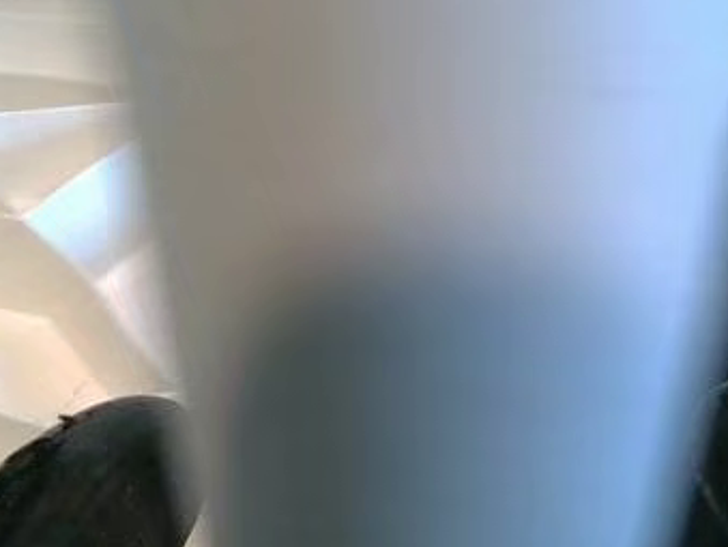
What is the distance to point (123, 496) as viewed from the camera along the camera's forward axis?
77 millimetres

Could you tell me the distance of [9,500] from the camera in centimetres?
7.2

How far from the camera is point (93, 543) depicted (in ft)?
0.237

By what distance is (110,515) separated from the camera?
7.5 centimetres
